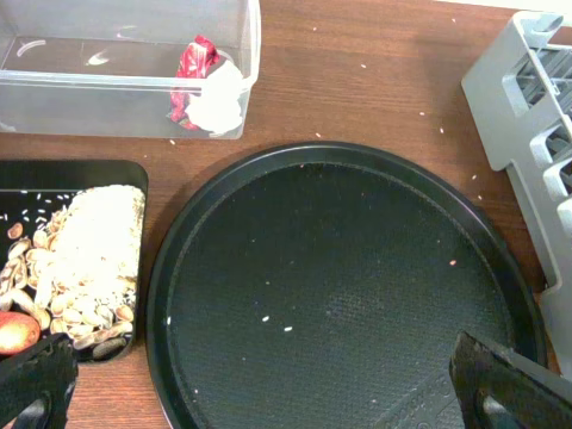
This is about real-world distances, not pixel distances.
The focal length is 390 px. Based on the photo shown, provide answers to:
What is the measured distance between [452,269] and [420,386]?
0.123m

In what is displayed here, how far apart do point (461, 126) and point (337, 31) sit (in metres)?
0.220

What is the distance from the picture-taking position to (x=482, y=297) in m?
0.391

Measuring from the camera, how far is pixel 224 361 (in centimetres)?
33.0

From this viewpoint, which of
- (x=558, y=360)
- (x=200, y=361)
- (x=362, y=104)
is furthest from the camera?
(x=362, y=104)

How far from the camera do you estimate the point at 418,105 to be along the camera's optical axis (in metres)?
0.510

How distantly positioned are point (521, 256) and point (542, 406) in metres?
0.413

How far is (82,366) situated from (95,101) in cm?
24.1

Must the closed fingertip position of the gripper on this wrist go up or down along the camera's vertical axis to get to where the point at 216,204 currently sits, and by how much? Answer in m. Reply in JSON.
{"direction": "up", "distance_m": 0.044}

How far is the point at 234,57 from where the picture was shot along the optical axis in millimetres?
493

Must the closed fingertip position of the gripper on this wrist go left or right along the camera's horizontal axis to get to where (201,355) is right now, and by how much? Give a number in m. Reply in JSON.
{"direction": "left", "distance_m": 0.067}

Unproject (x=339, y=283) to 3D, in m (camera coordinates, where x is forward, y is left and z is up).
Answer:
(0.377, -0.051, -0.066)

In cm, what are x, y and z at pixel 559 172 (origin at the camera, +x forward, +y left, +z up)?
(40.1, -27.5, 4.3)

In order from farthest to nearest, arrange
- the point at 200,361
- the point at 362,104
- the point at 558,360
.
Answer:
the point at 362,104
the point at 558,360
the point at 200,361

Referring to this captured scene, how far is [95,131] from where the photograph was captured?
41.1cm

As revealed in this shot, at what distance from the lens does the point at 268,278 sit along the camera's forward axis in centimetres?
37.0

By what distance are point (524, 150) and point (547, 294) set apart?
0.500 feet

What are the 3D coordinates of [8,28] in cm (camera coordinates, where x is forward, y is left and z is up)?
(45.7, 34.2, 23.0)

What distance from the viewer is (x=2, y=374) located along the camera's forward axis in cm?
6.9

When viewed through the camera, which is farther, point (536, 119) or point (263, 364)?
point (536, 119)

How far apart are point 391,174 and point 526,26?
0.790ft

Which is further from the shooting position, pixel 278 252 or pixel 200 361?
pixel 278 252

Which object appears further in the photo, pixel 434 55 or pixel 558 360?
pixel 434 55

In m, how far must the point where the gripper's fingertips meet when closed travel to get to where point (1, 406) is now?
0.054

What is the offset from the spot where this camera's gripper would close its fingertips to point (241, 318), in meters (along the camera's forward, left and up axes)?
(0.254, 0.035, -0.061)

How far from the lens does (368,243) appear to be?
40.1 centimetres

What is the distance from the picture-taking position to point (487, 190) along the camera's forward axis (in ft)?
1.511
